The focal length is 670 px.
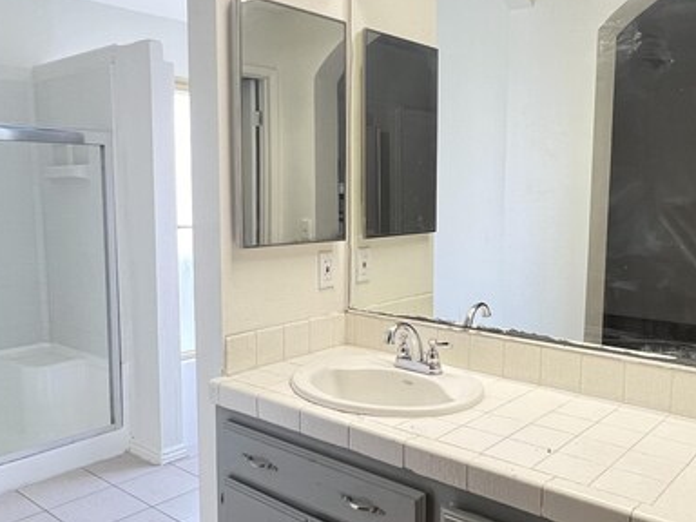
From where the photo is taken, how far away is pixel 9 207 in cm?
387

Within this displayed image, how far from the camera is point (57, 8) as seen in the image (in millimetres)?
3906

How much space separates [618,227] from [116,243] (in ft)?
8.66

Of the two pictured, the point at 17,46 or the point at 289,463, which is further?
the point at 17,46

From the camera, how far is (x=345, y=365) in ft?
6.37

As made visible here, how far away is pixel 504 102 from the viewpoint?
188cm

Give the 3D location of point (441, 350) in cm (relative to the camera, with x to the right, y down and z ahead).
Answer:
(28, 27, 198)

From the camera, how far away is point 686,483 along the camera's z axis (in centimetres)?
118

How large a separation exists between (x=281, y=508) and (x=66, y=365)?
2465mm

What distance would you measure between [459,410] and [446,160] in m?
0.83

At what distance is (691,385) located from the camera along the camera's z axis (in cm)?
150

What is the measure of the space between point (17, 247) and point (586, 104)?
339 cm

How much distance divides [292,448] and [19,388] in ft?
8.57

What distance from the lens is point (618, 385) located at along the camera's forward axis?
63.7 inches

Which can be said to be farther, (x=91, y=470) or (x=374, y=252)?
(x=91, y=470)

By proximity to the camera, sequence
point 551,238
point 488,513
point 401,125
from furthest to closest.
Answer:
point 401,125 → point 551,238 → point 488,513

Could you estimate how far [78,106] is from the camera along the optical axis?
3680 mm

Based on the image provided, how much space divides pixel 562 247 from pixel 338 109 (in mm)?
814

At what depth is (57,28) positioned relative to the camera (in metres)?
3.92

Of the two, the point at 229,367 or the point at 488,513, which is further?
the point at 229,367

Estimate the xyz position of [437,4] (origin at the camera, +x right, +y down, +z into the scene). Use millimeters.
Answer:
(276, -783, 2033)

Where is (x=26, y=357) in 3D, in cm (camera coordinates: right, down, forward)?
(-181, 55, 384)

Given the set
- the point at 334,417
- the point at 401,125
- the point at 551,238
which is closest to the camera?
the point at 334,417
